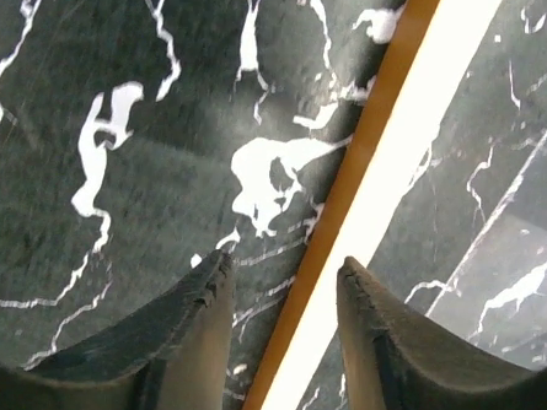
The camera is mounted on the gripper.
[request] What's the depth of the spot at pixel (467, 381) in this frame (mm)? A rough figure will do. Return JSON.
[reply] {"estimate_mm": 64}
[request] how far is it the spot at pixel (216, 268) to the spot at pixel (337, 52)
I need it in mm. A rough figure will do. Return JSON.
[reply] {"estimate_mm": 72}
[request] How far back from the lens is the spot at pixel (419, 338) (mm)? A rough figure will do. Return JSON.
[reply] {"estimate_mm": 86}
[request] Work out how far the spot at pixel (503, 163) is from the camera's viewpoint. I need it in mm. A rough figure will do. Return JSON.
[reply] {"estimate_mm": 181}
